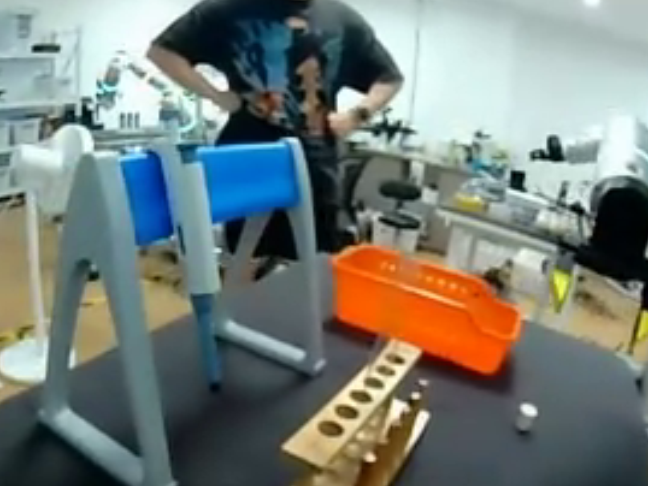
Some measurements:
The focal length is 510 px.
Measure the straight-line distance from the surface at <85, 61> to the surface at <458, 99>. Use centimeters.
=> 391.1 cm
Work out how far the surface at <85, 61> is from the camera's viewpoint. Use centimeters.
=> The surface at <85, 61> sits about 480.5 cm away.
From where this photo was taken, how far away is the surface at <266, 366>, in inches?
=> Looks like 24.2 in.
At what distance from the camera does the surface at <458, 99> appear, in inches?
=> Around 203.6 in.
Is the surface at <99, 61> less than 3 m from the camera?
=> No.
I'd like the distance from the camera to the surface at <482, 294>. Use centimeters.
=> 81.2 cm.
